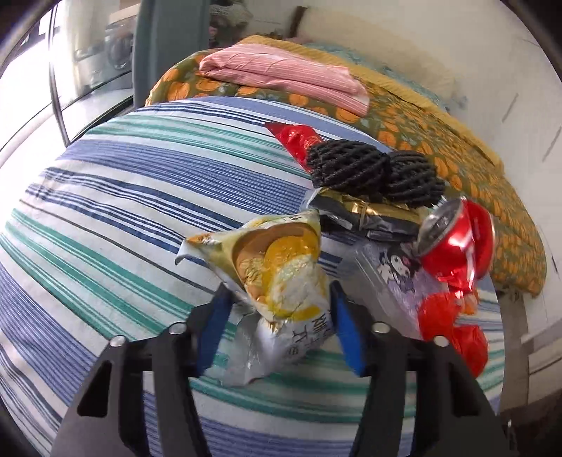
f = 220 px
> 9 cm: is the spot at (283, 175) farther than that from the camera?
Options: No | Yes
Yes
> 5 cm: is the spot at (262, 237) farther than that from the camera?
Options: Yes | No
Yes
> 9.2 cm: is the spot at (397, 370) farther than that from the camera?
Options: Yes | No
No
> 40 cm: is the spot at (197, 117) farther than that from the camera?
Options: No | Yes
No
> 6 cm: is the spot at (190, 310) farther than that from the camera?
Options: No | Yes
Yes
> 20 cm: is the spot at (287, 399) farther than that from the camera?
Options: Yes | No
No
